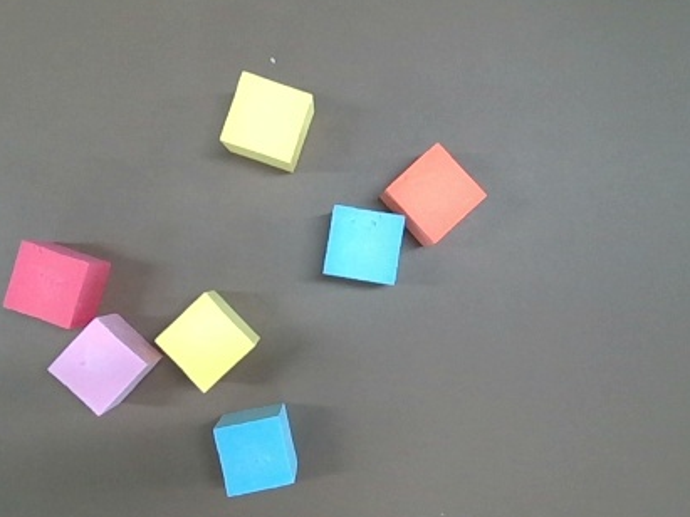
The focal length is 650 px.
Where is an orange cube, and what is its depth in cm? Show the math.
Pixel: (433, 193)
Endpoints: (405, 221), (462, 168)
Apparent span = √((462 - 405)² + (221 - 168)²) = 78 px
Real span ≈ 6.4 cm
Depth = focal length × real span / apparent span = 650 × 6.4 / 78 = 53.3 cm
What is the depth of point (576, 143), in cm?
59.5
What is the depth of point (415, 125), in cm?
59.6
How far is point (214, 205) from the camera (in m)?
0.603
